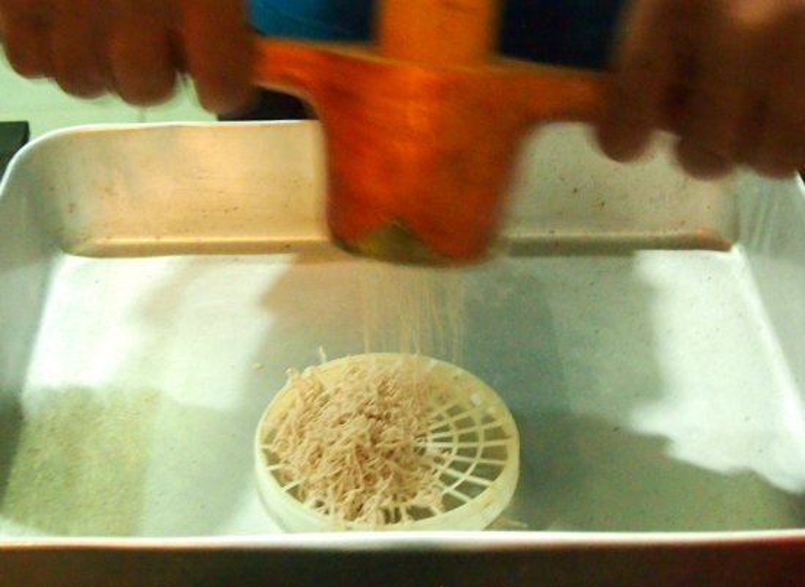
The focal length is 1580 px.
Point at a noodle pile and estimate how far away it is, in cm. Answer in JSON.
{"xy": [359, 442], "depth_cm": 76.7}
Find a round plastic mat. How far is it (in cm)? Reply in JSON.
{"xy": [451, 435], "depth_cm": 78.9}
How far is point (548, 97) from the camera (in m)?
0.615
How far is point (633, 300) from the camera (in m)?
0.898
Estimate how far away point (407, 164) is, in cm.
61.2
